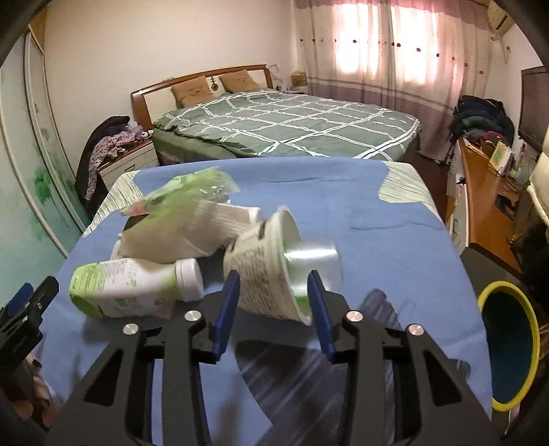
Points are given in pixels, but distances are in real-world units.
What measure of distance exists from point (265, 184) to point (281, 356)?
0.250 m

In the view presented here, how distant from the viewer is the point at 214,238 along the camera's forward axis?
0.195 meters

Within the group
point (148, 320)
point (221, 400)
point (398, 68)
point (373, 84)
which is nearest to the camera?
point (221, 400)

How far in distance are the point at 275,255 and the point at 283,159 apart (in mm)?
257

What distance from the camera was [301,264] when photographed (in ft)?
0.502

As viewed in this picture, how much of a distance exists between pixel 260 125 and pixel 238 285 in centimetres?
134.0

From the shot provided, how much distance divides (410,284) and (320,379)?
5.23 inches

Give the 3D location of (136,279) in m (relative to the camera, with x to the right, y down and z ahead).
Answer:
(-0.120, 0.049, 0.154)

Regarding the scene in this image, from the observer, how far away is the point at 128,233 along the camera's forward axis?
0.613 ft

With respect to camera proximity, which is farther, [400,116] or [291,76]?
[291,76]

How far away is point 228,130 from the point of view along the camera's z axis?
3.975 ft

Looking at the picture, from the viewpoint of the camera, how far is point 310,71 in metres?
2.662

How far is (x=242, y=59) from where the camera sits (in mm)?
2191

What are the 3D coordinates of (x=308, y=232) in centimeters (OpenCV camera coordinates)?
(4.3, 0.9, 24.8)

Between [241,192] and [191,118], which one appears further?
[191,118]

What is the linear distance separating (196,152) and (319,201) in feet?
3.675

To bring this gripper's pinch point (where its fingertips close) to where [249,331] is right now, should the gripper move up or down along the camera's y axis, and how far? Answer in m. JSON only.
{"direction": "down", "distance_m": 0.057}

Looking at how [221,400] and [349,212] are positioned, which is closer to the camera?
[221,400]

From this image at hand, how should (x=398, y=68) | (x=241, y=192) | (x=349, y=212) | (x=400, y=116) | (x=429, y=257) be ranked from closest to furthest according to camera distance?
1. (x=429, y=257)
2. (x=349, y=212)
3. (x=241, y=192)
4. (x=400, y=116)
5. (x=398, y=68)

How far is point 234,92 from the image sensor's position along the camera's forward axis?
2170 mm

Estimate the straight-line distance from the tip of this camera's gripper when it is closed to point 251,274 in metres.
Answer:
0.017

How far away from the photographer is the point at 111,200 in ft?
1.140

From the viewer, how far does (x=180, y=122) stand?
157.4 cm

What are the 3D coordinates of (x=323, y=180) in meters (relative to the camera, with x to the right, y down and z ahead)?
(0.079, -0.068, 0.316)

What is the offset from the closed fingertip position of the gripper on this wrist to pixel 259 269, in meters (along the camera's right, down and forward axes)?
(-0.009, -0.007, 0.004)

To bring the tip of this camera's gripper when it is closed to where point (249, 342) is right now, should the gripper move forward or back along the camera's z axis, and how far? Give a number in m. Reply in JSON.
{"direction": "forward", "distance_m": 0.029}

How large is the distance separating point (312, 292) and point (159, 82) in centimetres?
255.4
